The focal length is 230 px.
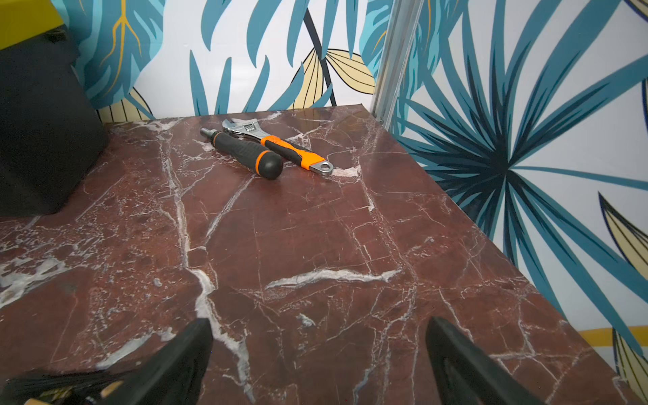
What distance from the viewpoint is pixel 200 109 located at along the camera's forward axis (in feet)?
1.319

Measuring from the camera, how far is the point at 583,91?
0.211m

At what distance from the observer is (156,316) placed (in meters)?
0.184

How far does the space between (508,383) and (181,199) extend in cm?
30.1

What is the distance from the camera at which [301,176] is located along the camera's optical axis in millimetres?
315

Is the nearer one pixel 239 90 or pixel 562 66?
pixel 562 66

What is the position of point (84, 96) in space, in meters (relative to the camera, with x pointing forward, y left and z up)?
(0.284, 0.293, 0.120)

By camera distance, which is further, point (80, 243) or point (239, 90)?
point (239, 90)

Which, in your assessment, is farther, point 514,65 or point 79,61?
point 79,61

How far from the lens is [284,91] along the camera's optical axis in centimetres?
42.9

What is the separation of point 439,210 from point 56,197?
1.417 feet

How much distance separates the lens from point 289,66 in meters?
0.404

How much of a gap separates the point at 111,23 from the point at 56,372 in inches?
14.70

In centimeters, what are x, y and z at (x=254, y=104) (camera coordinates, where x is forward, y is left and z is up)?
(42.5, 11.8, 16.6)

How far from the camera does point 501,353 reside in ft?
0.607

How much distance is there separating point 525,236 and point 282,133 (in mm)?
362

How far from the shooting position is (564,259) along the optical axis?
0.246 m
